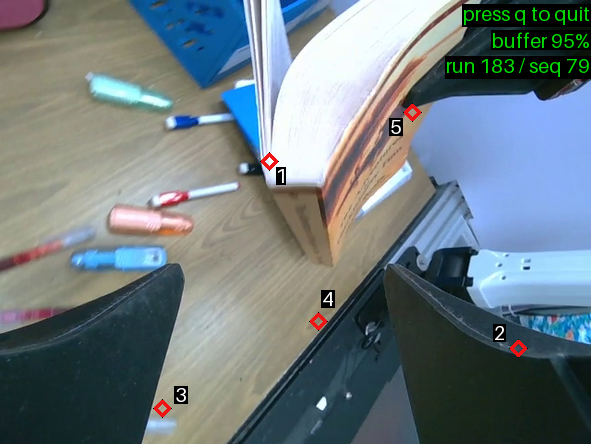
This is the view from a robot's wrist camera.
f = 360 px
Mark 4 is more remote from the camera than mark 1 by 37.2cm.
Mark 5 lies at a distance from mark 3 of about 35.2cm.
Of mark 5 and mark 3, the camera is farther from mark 3.
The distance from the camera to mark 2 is 6.4cm.
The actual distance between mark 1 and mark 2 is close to 8.7cm.
